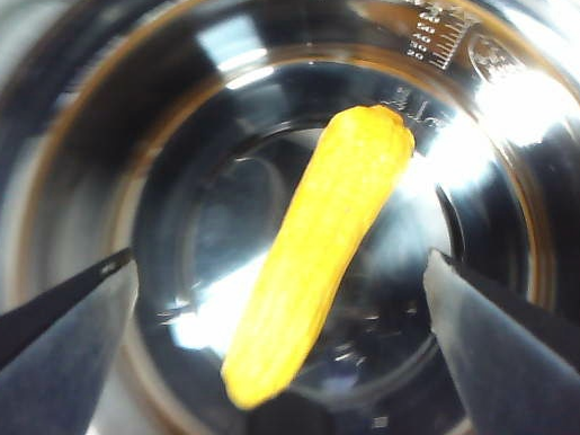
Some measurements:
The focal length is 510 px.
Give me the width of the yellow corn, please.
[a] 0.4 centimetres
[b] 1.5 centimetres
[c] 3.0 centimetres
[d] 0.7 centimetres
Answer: c
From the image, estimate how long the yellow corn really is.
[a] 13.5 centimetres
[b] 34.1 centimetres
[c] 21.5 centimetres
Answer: a
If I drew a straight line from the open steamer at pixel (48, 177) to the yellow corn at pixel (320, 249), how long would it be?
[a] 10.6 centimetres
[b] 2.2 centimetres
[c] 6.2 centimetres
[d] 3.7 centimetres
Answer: a
